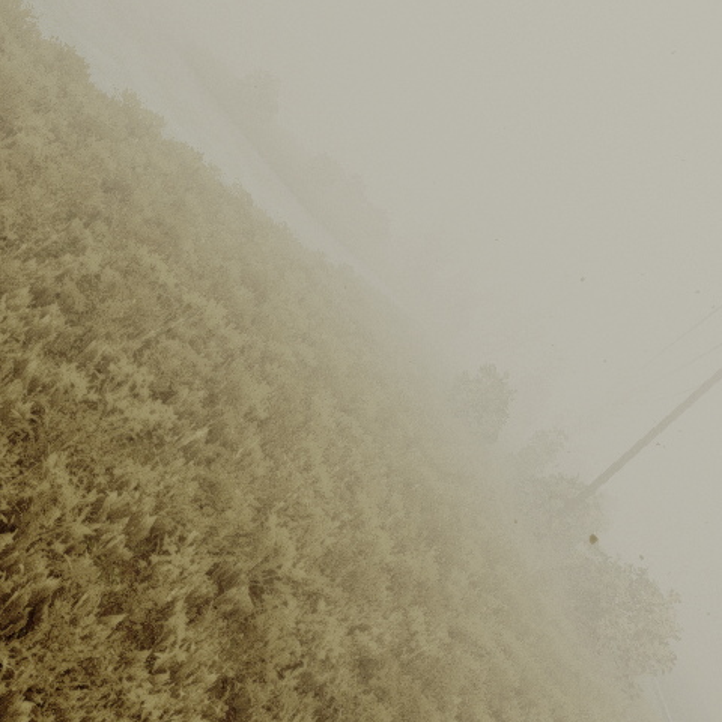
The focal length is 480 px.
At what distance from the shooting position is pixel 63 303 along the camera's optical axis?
5097 mm

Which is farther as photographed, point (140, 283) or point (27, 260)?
point (140, 283)

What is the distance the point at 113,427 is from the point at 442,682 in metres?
4.91

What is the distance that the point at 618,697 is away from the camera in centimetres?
1237

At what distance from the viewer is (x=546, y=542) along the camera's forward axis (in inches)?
751

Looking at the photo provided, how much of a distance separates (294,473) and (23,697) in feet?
11.3

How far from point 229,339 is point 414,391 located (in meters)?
9.11

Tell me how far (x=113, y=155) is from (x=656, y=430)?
17816 mm

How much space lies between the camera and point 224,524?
4.57 meters

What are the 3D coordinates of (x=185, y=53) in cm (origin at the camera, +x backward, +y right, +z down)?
(-2446, -954, -1675)

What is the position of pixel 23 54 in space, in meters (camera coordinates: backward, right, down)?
(-7.13, -5.40, -4.90)

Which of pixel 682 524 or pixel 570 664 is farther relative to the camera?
pixel 682 524

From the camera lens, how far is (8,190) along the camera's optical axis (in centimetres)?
458

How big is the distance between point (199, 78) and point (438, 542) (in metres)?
24.2

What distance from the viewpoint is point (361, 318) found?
15671 mm

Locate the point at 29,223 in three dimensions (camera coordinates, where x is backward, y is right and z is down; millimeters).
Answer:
(-4857, -3494, -1462)

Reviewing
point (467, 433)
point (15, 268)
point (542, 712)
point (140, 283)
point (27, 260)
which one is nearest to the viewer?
point (15, 268)

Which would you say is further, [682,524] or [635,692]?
[682,524]

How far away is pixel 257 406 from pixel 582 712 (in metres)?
9.44

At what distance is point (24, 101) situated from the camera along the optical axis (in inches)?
243

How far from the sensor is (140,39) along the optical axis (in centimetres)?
1754

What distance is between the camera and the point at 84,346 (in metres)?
4.97

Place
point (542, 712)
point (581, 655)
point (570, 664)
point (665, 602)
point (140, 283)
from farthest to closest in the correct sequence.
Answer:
point (665, 602)
point (581, 655)
point (570, 664)
point (542, 712)
point (140, 283)
